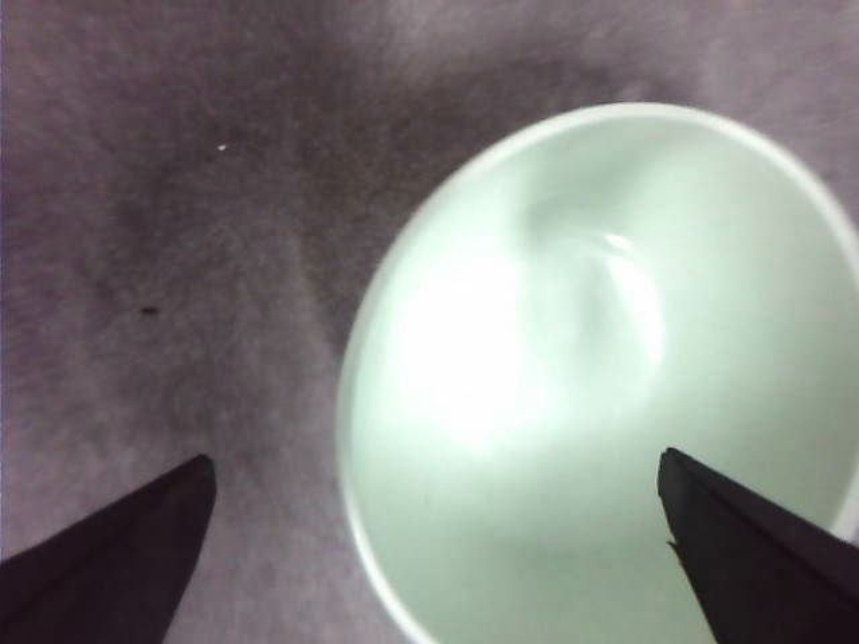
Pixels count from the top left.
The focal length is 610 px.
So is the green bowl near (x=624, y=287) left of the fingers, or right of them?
right

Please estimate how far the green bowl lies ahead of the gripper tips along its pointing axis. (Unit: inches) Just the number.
3.2

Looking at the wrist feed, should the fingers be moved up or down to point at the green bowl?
up

